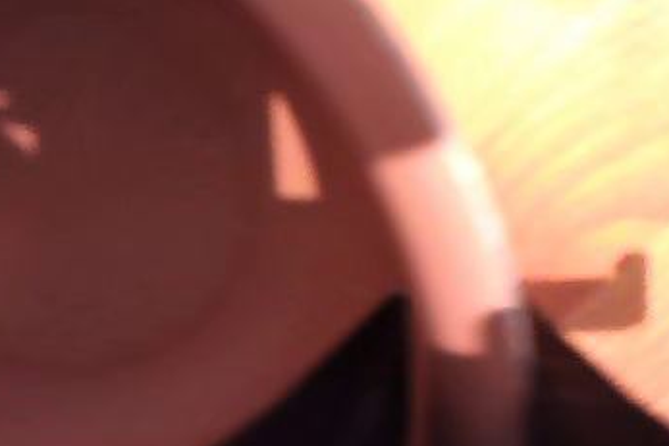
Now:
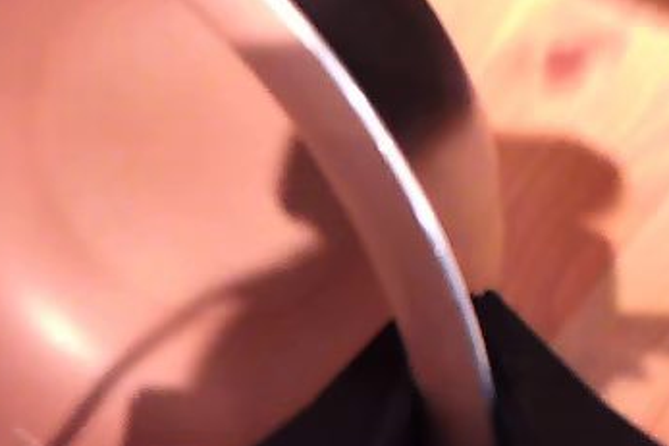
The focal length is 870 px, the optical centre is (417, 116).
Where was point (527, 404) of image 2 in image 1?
on the gripper
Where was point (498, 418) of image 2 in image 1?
on the gripper
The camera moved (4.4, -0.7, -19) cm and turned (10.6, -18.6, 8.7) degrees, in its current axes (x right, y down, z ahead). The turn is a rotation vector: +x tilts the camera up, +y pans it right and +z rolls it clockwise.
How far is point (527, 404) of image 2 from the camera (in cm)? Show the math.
Same point in image 1: it moves with the camera, so can't triangulate
Depth ≈ 9.6 cm
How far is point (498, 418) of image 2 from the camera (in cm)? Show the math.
Same point in image 1: it moves with the camera, so can't triangulate
Depth ≈ 10.3 cm
